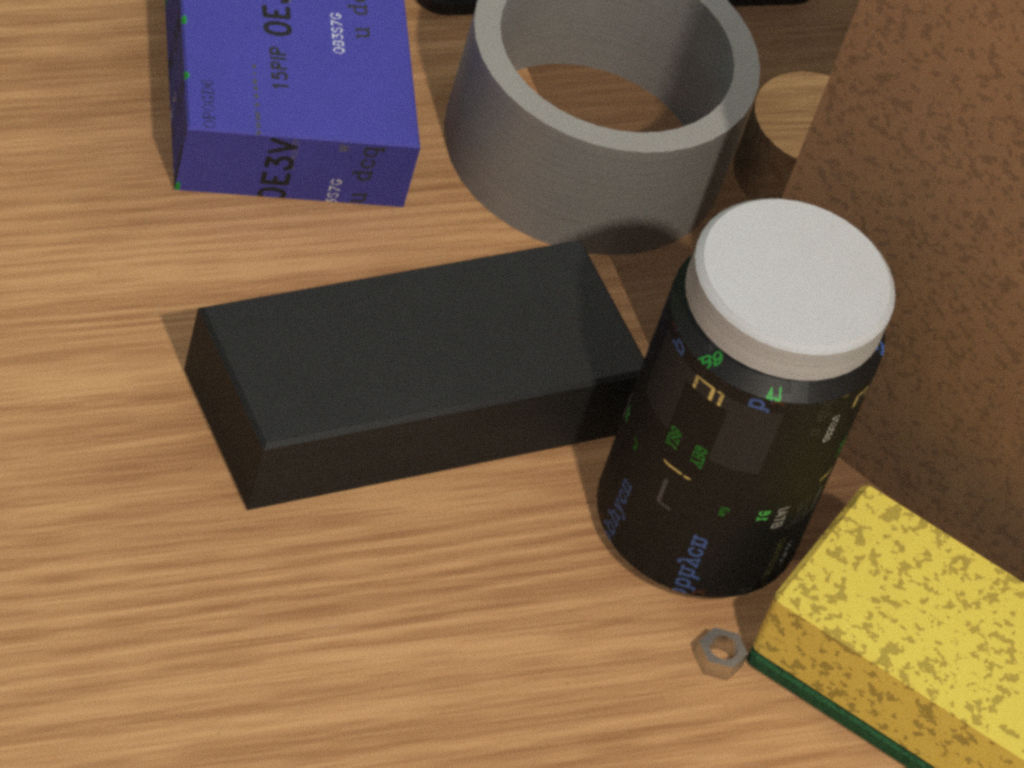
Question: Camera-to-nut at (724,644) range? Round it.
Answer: About 43 inches from the camera.

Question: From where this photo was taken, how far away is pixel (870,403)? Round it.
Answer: It's about 45 inches away.

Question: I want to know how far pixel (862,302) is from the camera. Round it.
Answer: I'd say 41 inches.

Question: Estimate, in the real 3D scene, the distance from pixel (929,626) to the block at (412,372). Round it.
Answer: It comes to 7 inches.

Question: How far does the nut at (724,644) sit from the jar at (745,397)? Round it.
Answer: ~4 inches

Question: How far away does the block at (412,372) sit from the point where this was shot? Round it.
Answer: The block at (412,372) sits about 43 inches away.

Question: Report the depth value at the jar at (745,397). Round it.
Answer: Maybe 41 inches.

